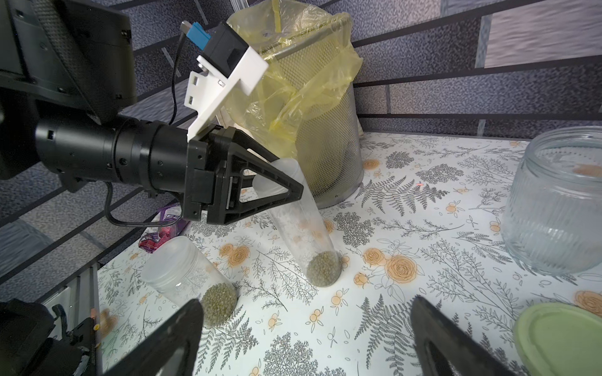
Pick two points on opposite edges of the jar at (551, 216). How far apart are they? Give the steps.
Real span ≈ 14.7 cm
Edges: (551, 131), (551, 274)
Apparent span = 274 - 131 = 143 px
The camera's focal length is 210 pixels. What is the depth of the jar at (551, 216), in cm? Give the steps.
Distance from the camera = focal length · real span / apparent span = 210 · 14.7 / 143 = 21.6 cm
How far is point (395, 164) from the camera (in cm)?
45.9
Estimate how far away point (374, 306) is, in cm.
27.1
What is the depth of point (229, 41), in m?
0.160
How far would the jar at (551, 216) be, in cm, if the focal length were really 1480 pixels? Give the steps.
Distance from the camera = focal length · real span / apparent span = 1480 · 14.7 / 143 = 152.1 cm
